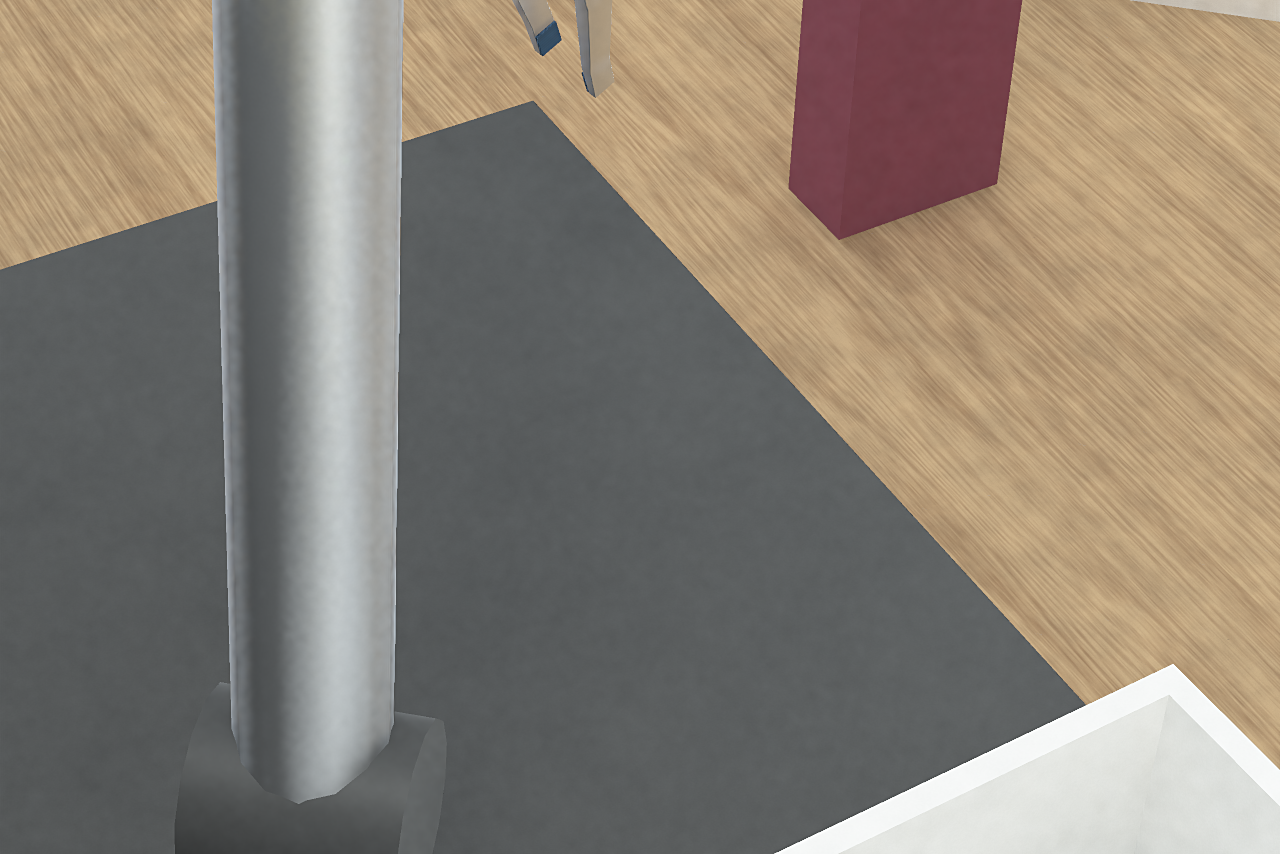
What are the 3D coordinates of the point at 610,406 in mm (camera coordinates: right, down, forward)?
(-16, -11, 1552)

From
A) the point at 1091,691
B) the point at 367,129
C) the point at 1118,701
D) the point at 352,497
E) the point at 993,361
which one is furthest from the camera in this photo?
the point at 993,361

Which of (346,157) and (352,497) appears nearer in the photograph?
(346,157)

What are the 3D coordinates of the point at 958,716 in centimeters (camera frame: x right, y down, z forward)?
(15.2, 13.8, 139.6)

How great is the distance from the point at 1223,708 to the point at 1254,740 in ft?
0.139

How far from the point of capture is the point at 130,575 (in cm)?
145.1

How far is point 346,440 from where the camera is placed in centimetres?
100.2

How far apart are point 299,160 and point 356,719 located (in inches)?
9.28

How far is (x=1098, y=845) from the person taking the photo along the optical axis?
1.155 m

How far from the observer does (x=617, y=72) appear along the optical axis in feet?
10.583

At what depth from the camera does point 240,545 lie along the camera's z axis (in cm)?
103.5

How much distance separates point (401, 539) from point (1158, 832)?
1.533ft

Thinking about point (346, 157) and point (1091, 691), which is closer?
point (346, 157)

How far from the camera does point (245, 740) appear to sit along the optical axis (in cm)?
108.5

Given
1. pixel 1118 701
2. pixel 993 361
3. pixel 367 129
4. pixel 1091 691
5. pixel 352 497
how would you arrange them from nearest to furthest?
pixel 367 129, pixel 352 497, pixel 1118 701, pixel 1091 691, pixel 993 361

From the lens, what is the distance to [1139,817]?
45.66 inches

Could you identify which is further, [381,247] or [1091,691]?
[1091,691]

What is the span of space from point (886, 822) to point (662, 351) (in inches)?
22.08

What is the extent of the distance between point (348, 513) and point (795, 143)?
205.0cm

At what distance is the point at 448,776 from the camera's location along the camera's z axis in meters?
1.360

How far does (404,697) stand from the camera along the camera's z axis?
139.6 centimetres

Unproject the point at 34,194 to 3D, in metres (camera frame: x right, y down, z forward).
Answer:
(-0.627, -0.241, 3.039)

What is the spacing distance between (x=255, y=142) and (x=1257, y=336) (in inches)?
83.44
